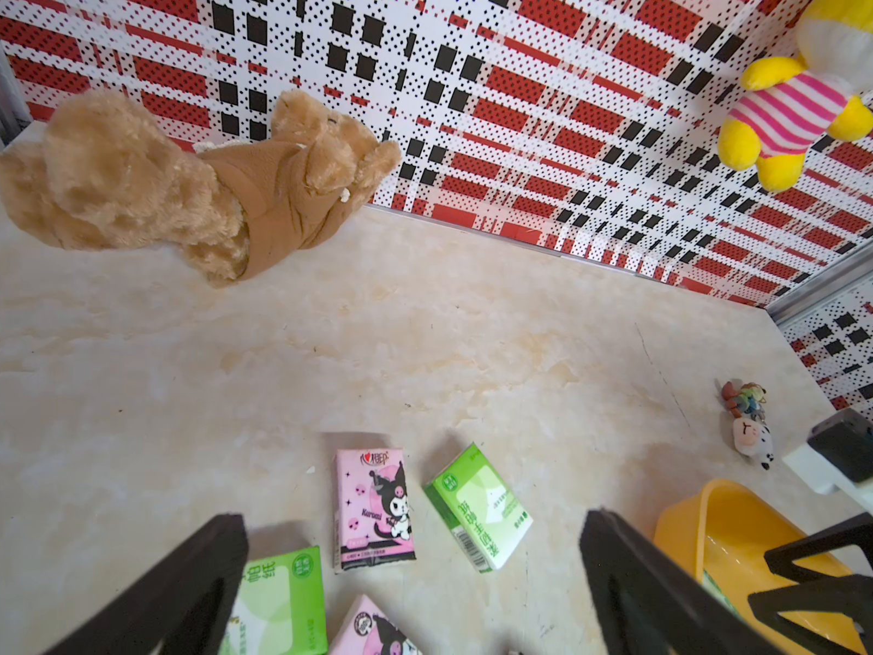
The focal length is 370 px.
(1) Is the gripper going to be short of the corner pink packet @ (372, 514) even after moving 50 mm in the direction it points?
Options: No | Yes
Solution: Yes
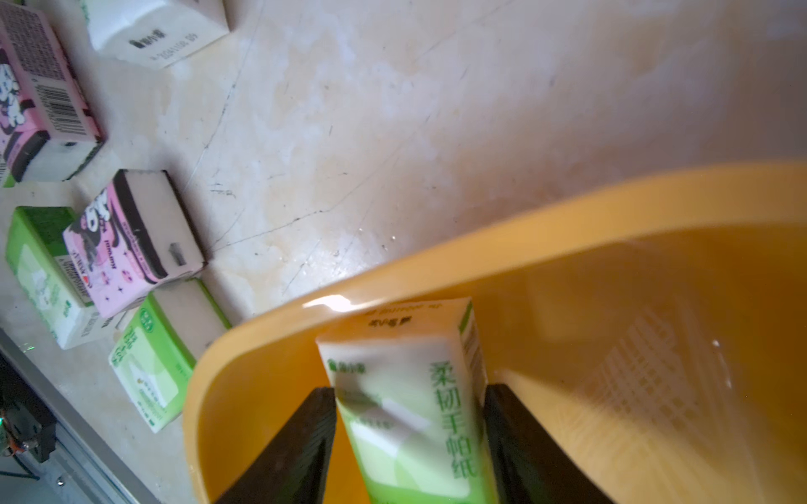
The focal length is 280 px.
(2) Is the gripper going to be short of the corner pink packet @ (130, 242) even after moving 98 mm in the direction it points?
Options: No | Yes
Solution: No
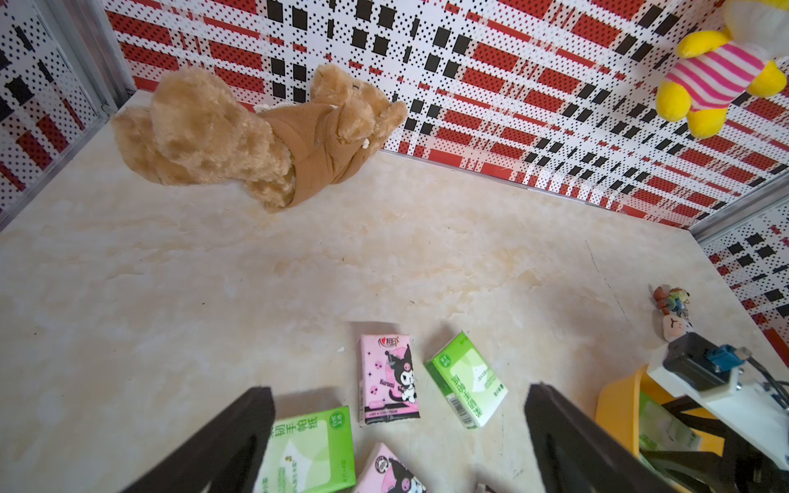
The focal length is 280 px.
(3) Is the gripper going to be short of the green packet @ (308, 459) even after moving 80 mm in the direction it points?
Options: No | Yes
Solution: No
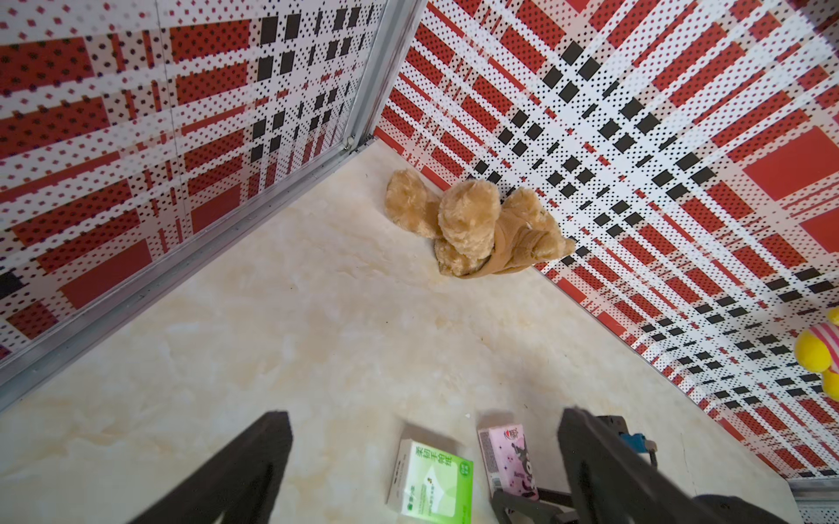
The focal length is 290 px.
(4) Is the gripper going to be short of the green packet @ (429, 495) even after moving 50 mm in the direction it points?
Options: Yes | No
Solution: Yes
